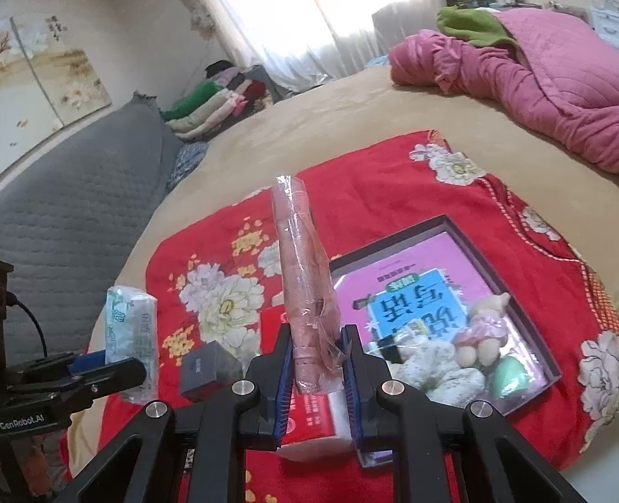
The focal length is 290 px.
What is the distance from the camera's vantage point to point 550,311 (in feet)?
0.832

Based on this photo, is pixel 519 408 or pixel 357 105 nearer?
pixel 519 408

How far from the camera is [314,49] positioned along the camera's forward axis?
2.219 m

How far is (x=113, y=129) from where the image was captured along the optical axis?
118.8cm

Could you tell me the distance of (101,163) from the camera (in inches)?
40.62

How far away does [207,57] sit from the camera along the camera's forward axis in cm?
219.8

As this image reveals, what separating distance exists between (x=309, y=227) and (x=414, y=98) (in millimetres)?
1032

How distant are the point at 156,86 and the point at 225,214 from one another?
2.317 metres

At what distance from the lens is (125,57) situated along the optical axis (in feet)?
5.426

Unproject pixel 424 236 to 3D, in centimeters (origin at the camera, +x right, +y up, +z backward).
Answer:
(18.1, 2.4, -43.2)

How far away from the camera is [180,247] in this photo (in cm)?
75.4

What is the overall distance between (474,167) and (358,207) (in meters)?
0.259

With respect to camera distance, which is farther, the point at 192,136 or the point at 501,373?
the point at 192,136

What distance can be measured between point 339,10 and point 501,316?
2.906m

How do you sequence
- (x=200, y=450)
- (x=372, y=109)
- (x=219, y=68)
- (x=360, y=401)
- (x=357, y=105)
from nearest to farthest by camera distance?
1. (x=200, y=450)
2. (x=360, y=401)
3. (x=372, y=109)
4. (x=357, y=105)
5. (x=219, y=68)

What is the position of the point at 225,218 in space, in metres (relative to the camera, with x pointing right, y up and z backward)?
(-0.229, 0.091, -0.756)

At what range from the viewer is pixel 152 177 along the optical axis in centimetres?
133.3

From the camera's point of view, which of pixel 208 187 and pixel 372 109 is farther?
pixel 208 187

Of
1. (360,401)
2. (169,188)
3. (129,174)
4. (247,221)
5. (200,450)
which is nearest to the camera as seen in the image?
(200,450)

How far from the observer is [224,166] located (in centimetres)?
117.2

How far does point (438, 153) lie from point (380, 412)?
64.5 cm

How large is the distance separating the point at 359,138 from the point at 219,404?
857 mm

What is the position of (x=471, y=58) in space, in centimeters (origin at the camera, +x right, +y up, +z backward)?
(50.3, 61.8, -65.0)
